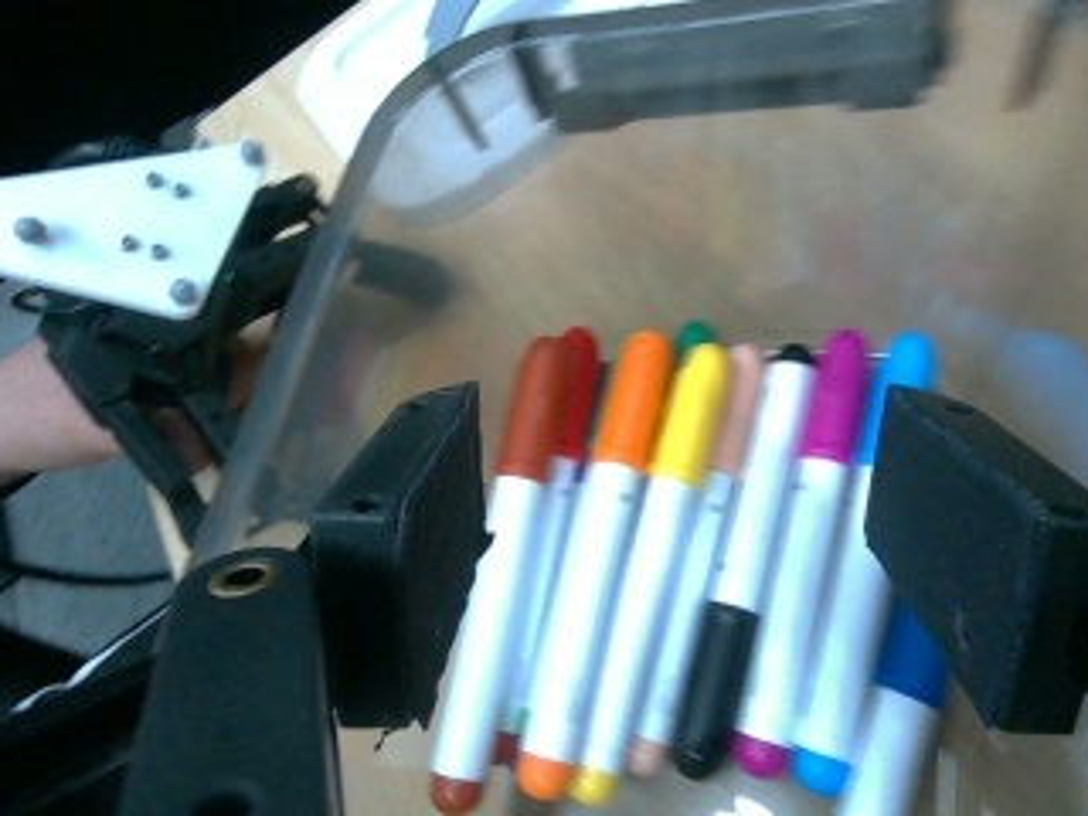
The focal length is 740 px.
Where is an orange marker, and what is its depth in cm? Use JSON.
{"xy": [603, 525], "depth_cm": 21.9}
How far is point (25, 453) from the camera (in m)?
0.28
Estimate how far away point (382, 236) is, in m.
0.18
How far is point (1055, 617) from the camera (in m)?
0.07
